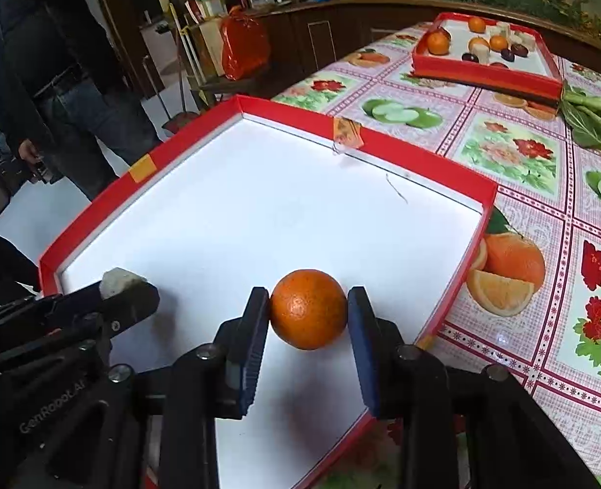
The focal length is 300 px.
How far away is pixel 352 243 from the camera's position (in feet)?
0.59

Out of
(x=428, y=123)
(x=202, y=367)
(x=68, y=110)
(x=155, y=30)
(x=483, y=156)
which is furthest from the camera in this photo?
(x=155, y=30)

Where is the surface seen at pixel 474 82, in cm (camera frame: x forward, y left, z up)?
(27.4, -20.9, 18.8)

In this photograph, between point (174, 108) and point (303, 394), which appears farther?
point (174, 108)

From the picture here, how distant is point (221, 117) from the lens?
10.89 inches

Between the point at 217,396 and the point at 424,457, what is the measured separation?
51 mm

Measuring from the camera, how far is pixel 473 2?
2.310ft

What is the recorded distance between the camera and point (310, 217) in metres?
0.20

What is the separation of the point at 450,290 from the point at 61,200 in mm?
2827

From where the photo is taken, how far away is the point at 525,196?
17.5cm

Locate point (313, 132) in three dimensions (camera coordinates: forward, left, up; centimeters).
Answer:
(24.2, -1.1, 9.5)

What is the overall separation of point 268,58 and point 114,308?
4.738 ft

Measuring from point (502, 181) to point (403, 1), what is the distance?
1.13 metres

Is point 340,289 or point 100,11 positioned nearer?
point 340,289

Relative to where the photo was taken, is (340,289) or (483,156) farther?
(483,156)

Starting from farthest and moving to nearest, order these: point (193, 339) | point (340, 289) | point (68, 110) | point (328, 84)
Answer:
1. point (68, 110)
2. point (328, 84)
3. point (193, 339)
4. point (340, 289)

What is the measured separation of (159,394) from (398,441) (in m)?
0.11

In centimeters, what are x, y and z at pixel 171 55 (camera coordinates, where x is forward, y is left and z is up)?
(343.1, 190.2, 269.8)

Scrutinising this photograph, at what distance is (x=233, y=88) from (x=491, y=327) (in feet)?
4.59

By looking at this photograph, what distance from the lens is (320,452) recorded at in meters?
0.11

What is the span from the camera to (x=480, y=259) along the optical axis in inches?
6.25

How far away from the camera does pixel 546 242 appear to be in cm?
15.0

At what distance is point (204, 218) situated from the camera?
0.21 m
